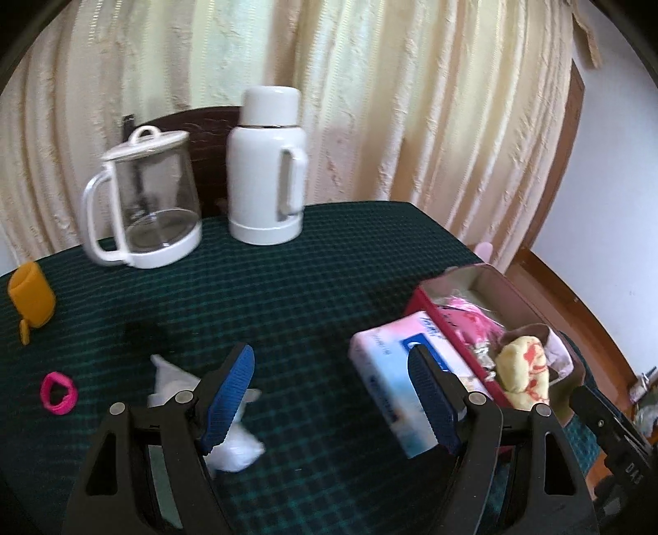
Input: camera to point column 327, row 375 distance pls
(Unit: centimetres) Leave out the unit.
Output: 23.9
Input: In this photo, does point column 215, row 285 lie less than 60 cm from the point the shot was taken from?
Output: Yes.
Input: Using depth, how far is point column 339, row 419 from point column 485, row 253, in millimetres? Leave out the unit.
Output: 1161
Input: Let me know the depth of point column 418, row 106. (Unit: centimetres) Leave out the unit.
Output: 57.0
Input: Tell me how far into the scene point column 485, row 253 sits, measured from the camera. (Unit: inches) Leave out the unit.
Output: 41.7
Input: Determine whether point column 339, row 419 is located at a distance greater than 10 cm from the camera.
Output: Yes.
